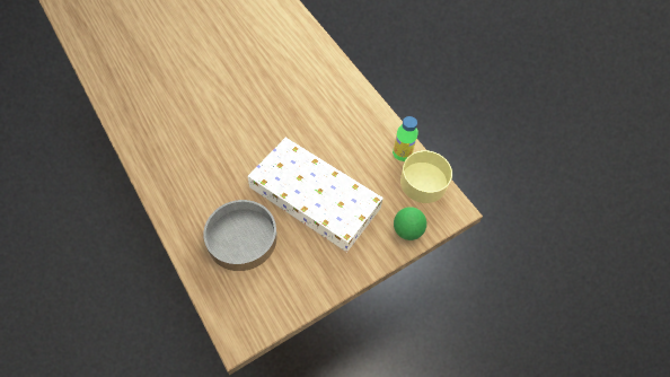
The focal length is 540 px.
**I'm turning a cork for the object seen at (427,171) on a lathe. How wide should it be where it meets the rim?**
10.1 cm

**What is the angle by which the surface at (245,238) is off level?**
0°

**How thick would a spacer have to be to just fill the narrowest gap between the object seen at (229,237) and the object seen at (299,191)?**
3.0 cm

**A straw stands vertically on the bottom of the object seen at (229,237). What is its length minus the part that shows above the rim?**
3.1 cm

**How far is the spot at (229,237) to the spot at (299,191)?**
16.4 cm

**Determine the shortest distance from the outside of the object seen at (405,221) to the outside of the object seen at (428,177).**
4.0 cm

